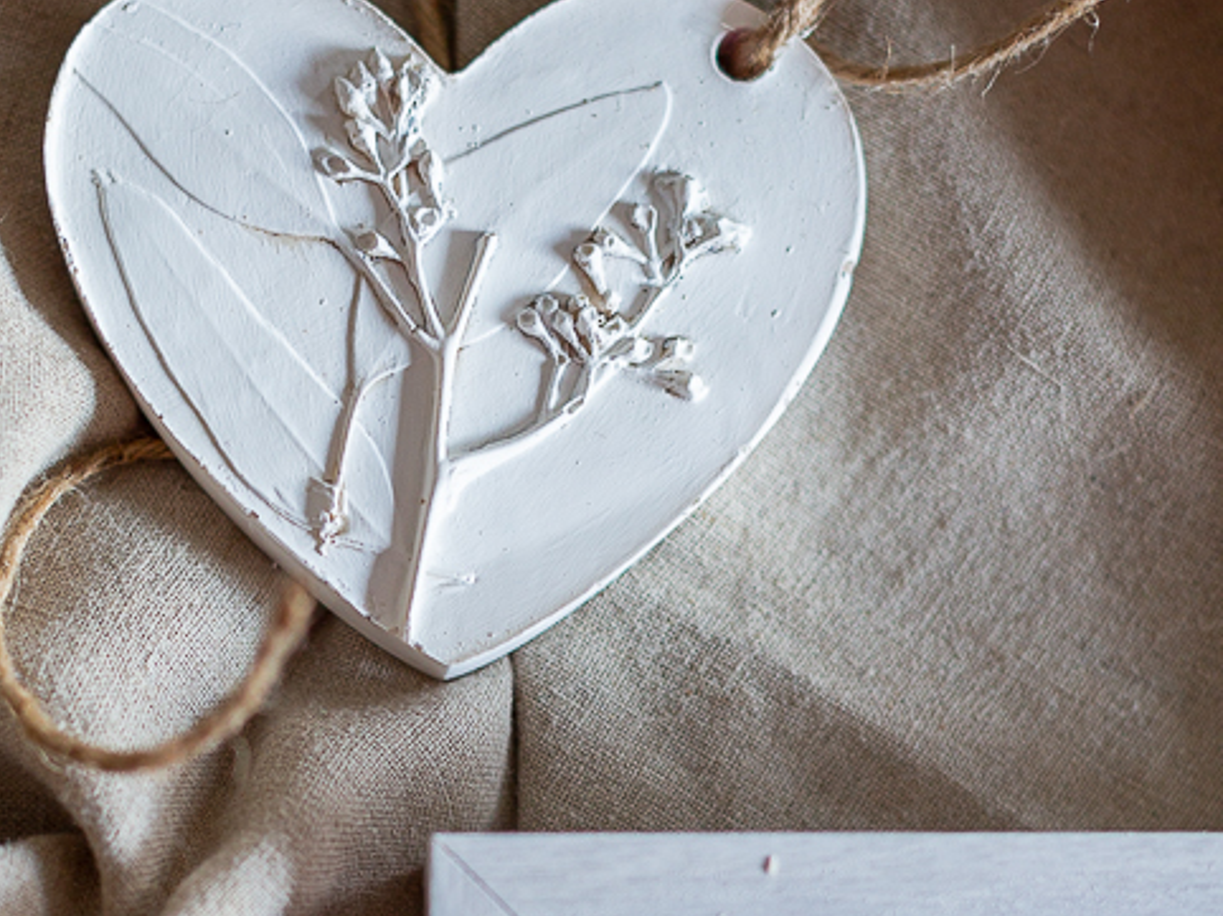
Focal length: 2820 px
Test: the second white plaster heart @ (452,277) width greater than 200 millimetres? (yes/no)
no
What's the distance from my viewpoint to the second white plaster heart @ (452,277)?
About 32.0 centimetres.
